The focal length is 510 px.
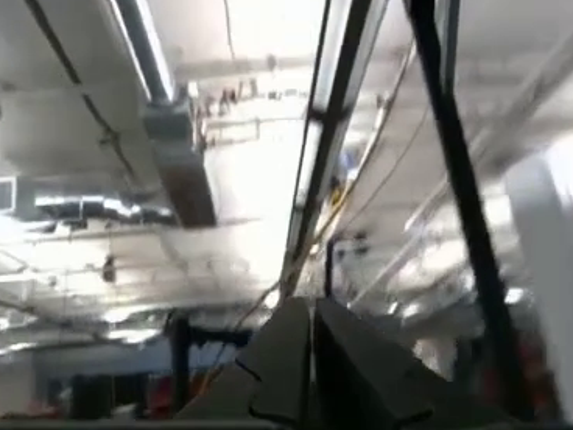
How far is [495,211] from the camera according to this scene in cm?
364.1

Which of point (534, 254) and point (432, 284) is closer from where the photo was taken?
point (534, 254)

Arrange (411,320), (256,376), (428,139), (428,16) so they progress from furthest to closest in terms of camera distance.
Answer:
(411,320) → (428,139) → (428,16) → (256,376)

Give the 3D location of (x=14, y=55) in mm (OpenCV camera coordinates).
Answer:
(-1235, -725, 2244)

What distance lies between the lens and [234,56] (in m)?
2.332

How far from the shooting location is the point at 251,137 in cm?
296.3

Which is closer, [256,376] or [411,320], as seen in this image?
[256,376]

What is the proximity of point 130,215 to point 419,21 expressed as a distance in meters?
3.217

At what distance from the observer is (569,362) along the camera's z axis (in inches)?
104.72

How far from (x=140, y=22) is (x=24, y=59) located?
79.4 centimetres

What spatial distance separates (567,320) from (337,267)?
7.293 feet

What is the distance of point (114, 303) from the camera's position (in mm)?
4947

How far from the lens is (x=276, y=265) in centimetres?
483.1

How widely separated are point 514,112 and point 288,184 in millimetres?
1474

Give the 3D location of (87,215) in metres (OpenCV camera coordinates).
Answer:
(-1.434, 0.007, 3.576)

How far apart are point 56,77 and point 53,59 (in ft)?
0.379

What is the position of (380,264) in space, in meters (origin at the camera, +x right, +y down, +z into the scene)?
(0.862, 0.455, 4.676)

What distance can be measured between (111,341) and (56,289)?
2.380 feet

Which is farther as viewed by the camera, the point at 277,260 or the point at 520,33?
the point at 277,260

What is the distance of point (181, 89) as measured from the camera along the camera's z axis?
7.939 ft

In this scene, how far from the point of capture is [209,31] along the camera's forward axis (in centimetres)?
217.4

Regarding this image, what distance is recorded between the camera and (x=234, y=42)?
7.414ft

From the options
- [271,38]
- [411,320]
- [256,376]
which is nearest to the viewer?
[256,376]
